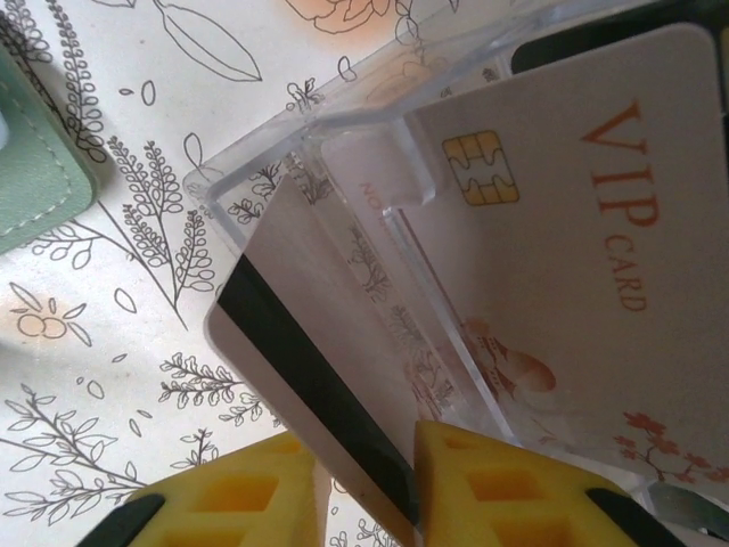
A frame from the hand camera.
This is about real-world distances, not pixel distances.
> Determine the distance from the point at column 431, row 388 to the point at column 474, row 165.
8.9 cm
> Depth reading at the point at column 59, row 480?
10.8 cm
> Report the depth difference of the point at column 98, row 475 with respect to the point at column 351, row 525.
-3.7 cm
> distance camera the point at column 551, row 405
8.9 cm
